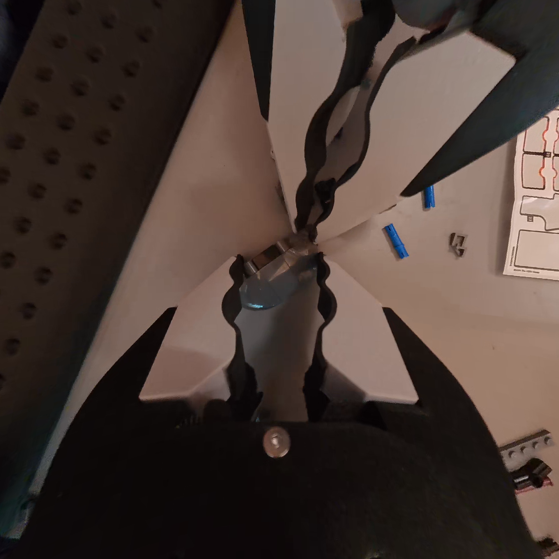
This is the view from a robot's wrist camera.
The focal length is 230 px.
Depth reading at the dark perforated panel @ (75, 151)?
About 13.6 cm.
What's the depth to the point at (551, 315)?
About 15.3 cm.
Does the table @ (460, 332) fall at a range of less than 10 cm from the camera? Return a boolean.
False
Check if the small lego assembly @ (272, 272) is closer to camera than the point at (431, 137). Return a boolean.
False
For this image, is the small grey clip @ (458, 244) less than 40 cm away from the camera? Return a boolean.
True
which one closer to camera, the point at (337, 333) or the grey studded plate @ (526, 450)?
The point at (337, 333).
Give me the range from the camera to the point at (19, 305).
About 13.4 cm.
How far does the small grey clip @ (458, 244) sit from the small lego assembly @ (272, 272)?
About 12.3 cm.
